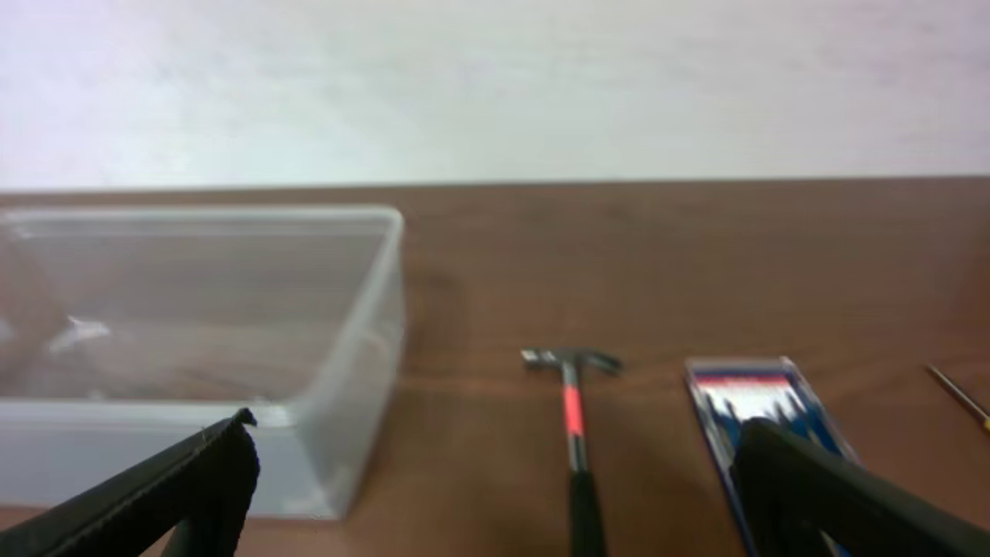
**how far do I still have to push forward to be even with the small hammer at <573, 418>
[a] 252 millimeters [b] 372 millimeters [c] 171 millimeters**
c

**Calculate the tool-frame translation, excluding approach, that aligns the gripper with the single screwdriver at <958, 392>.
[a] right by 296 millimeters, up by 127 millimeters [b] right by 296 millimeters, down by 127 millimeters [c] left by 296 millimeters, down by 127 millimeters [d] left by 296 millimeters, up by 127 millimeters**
b

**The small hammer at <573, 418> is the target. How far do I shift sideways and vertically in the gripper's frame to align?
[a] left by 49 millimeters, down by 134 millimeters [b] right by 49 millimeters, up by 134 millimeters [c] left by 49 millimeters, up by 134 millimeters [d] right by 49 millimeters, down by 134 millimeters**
d

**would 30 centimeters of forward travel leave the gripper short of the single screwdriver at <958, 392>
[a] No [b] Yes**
a

